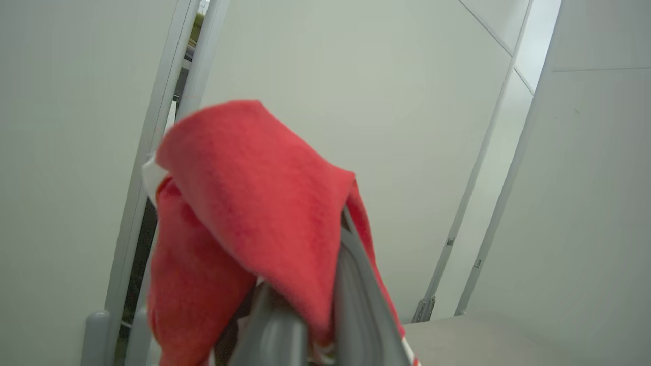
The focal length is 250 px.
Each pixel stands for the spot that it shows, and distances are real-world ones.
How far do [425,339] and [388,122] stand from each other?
54.6cm

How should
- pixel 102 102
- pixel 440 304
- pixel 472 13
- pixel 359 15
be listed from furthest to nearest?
pixel 440 304
pixel 472 13
pixel 359 15
pixel 102 102

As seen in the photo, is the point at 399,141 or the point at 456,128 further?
the point at 456,128

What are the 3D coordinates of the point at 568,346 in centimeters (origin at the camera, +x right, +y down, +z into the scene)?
(71.8, 48.2, 67.5)

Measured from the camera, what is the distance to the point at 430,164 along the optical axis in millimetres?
874

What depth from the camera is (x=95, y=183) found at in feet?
1.366

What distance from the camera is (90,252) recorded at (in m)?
0.434

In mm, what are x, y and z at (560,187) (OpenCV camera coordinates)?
(753, 20, 759)

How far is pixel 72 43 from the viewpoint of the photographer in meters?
0.358

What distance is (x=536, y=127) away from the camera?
836 mm

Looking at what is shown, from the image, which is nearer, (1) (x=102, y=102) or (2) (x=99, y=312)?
(1) (x=102, y=102)

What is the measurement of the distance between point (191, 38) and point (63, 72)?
0.662ft

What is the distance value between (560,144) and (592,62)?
27.1 cm

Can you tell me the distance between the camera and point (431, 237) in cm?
99.8

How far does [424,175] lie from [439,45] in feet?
1.359

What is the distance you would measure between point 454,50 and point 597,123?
0.476 metres

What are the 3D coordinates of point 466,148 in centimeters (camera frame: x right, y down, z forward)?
(56.4, -13.2, 97.0)

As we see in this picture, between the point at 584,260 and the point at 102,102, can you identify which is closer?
the point at 102,102

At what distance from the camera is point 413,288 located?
40.37 inches

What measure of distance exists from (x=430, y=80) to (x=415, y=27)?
160 millimetres

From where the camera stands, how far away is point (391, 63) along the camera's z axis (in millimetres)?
674

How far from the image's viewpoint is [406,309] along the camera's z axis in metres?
1.046

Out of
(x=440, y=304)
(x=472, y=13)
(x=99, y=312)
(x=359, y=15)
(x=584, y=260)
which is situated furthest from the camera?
(x=440, y=304)
